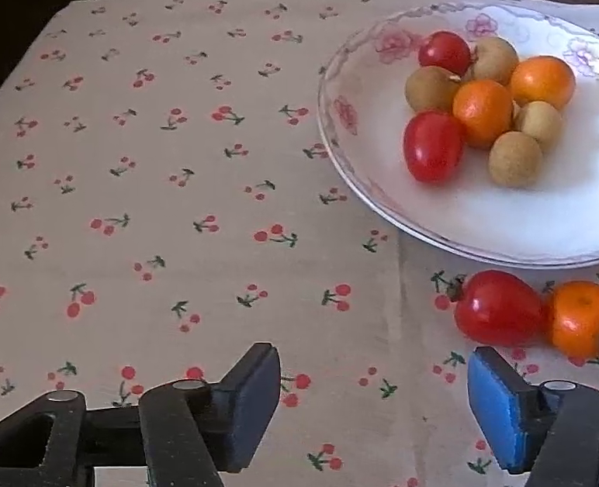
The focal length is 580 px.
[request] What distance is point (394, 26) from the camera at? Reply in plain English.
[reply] Maybe 31.0cm.
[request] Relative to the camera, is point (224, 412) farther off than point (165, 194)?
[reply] no
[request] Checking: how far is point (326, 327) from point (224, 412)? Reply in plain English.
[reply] Best guess: 13.9cm.
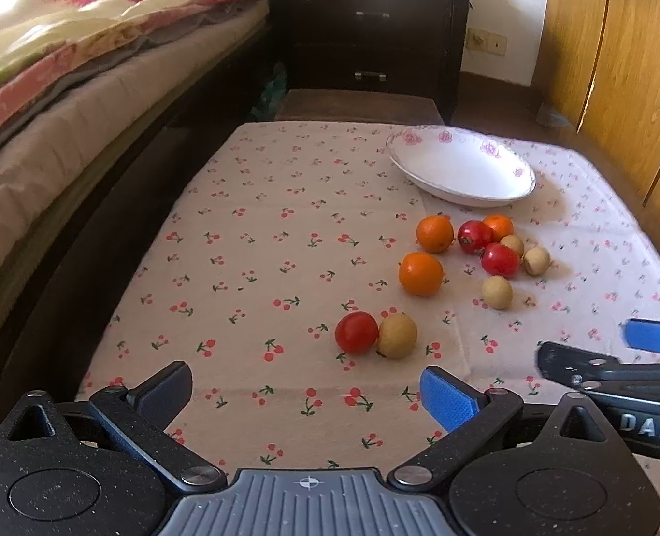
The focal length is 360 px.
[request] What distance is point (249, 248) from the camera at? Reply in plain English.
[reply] Maybe 31.8cm.
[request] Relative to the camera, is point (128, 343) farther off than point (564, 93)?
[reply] no
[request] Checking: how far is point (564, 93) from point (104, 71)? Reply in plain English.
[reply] Best guess: 141.5cm.
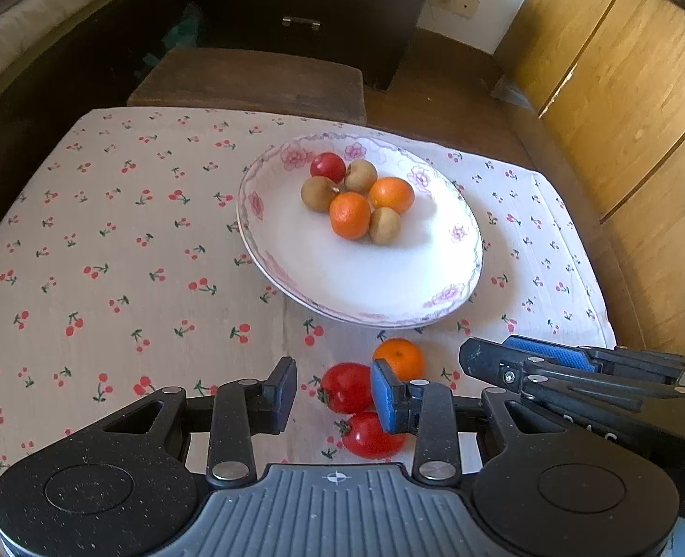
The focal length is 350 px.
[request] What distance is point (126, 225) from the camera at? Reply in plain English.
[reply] Maybe 23.0cm.
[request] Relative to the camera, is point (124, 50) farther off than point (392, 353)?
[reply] yes
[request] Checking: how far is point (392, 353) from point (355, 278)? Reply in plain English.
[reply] Best guess: 6.5cm.
